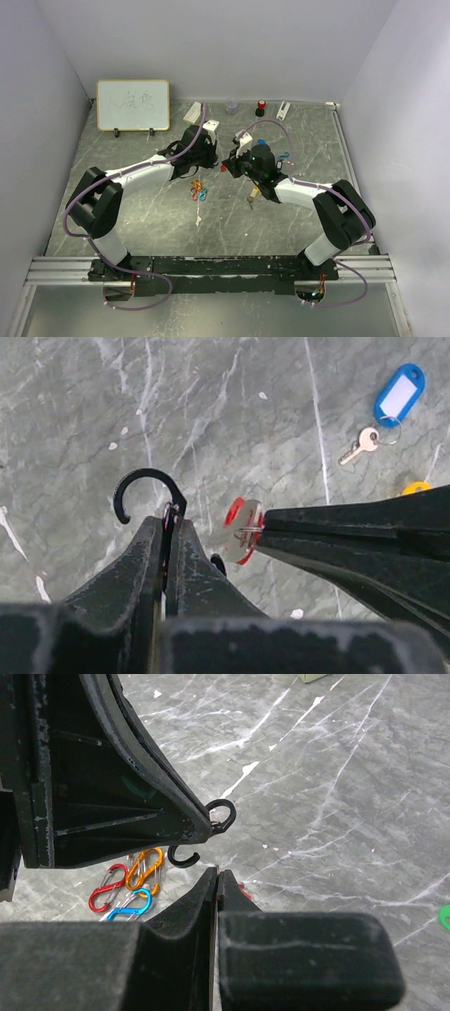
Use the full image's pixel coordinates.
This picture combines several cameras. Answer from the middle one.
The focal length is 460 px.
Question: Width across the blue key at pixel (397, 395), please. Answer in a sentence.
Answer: To grasp the blue key at pixel (397, 395), the gripper must open about 2.2 centimeters.

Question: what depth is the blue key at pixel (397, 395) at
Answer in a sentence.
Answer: The estimated depth of the blue key at pixel (397, 395) from the camera is 28.5 centimeters.

